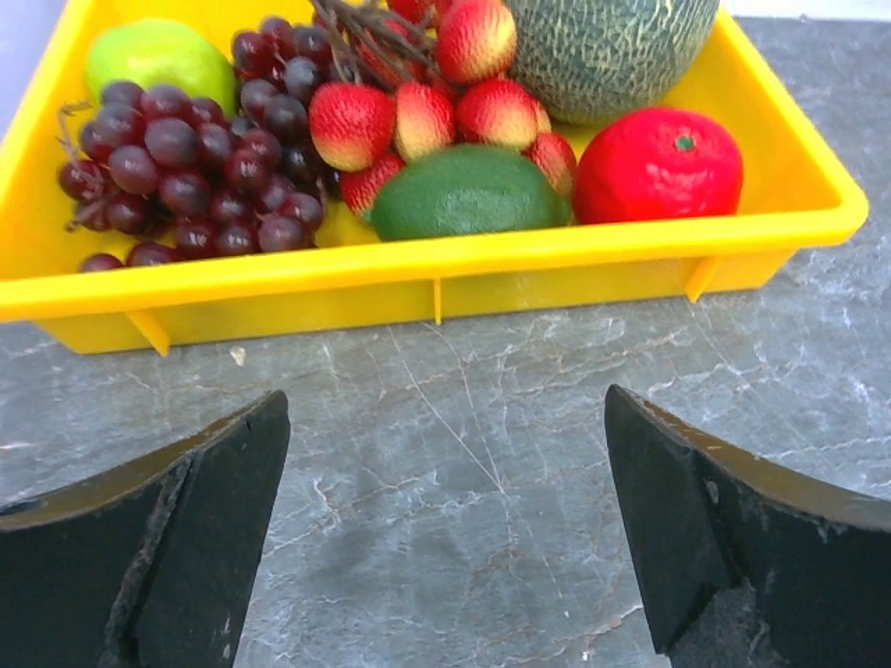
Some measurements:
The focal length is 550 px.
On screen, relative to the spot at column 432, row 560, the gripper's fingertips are higher.
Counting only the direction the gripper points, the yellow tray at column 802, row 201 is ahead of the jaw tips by 13 centimeters.
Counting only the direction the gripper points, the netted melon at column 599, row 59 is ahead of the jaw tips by 20 centimeters.
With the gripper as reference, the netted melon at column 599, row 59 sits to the right.
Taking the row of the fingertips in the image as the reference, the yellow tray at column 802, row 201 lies above it.
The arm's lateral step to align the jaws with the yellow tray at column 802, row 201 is 16 centimeters right.
